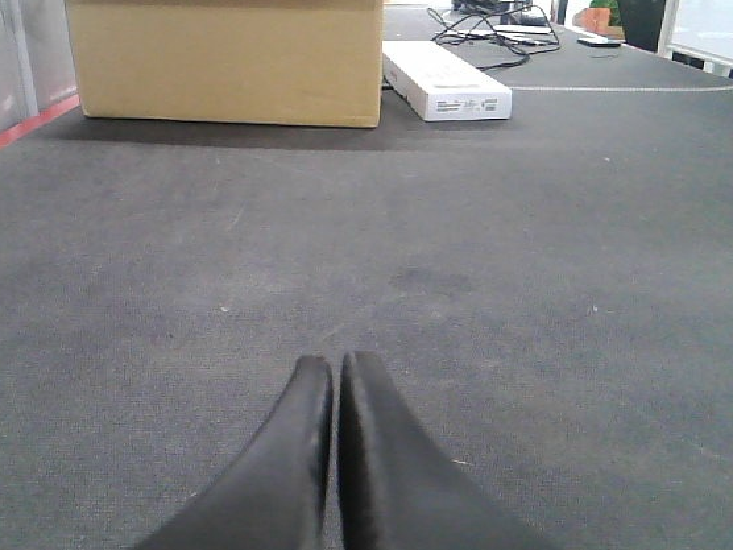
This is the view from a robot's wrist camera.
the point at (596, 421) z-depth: 39 centimeters
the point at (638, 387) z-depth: 42 centimeters
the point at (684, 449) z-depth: 37 centimeters
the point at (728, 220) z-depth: 68 centimeters
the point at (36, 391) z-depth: 39 centimeters
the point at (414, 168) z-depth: 81 centimeters
